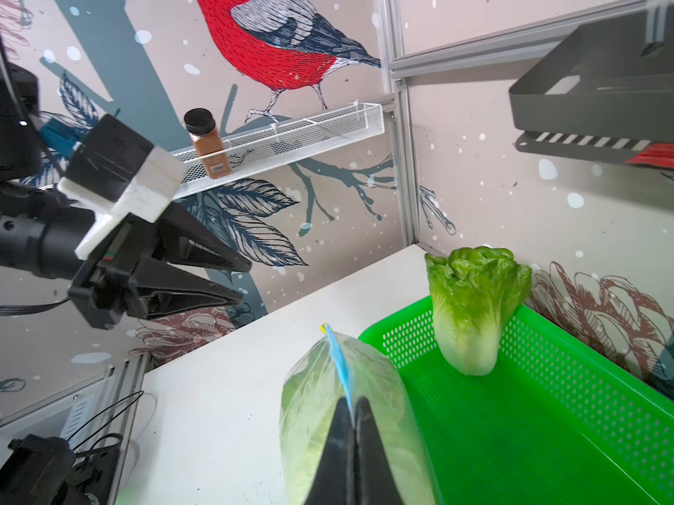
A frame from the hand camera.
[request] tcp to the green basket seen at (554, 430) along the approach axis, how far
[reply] 6.7 in in the pointing direction.
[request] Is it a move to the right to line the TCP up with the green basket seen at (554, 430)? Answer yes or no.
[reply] yes
